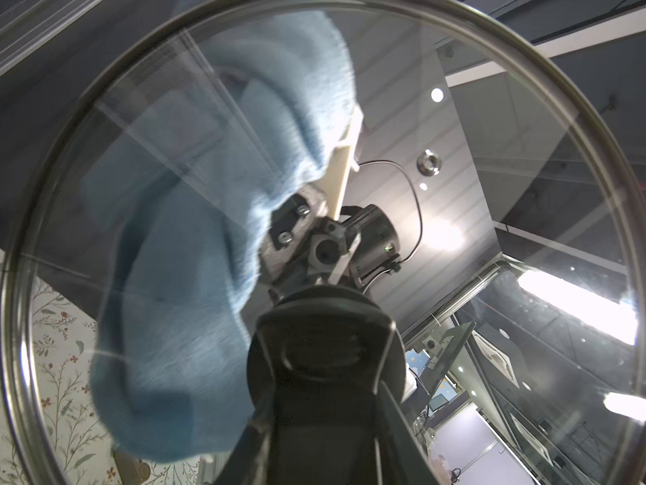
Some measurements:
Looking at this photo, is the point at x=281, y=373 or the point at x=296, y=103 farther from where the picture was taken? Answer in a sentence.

Between the point at x=281, y=373 and the point at x=296, y=103, the one lying at greater depth is the point at x=296, y=103.

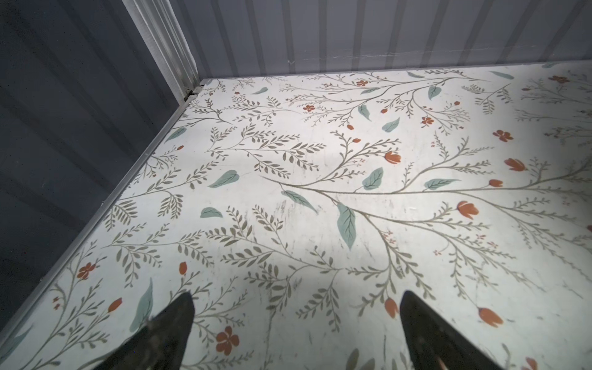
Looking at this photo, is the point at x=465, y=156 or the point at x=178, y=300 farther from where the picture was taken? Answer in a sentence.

Between the point at x=465, y=156 and the point at x=178, y=300, the one lying at greater depth is the point at x=465, y=156.

